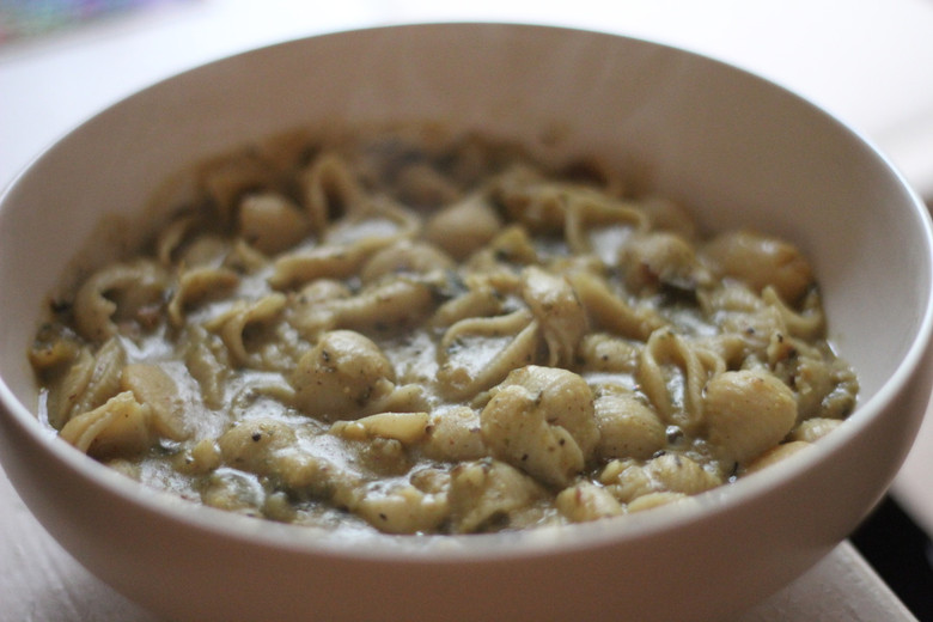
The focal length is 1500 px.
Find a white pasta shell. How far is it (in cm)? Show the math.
Pixel: (748, 413)
Opposite edges: (709, 441), (786, 385)
Apparent size = √((786 − 709)² + (441 − 385)²) = 95 px
Real size ≈ 1.6 cm
Depth = focal length × real size / apparent size = 1500 × 1.6 / 95 = 25.3 cm
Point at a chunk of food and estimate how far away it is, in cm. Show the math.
Pixel: (542, 424)
Opposite edges: (504, 382), (583, 469)
Apparent size = √((583 − 504)² + (469 − 382)²) = 118 px
Real size ≈ 2.0 cm
Depth = focal length × real size / apparent size = 1500 × 2.0 / 118 = 25.4 cm
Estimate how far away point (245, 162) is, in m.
0.333
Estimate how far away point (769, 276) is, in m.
0.298
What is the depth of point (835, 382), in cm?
27.2
